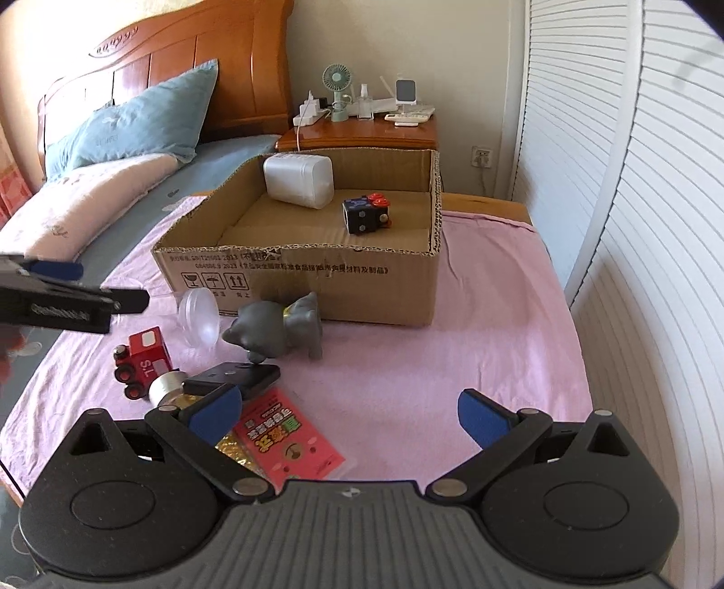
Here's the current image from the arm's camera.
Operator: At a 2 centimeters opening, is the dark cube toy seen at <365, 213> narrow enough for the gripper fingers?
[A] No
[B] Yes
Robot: [A] No
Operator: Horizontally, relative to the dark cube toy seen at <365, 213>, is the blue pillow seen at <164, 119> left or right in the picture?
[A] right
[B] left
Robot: [B] left
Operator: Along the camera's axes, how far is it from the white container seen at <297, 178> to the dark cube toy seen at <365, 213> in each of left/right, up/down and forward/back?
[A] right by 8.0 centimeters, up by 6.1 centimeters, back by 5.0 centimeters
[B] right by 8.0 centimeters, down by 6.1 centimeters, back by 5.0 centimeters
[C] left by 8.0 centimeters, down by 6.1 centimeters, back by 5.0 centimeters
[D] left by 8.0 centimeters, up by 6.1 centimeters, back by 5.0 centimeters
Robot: [B] right by 8.0 centimeters, down by 6.1 centimeters, back by 5.0 centimeters
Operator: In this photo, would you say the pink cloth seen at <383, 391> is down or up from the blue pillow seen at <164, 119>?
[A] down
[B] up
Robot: [A] down
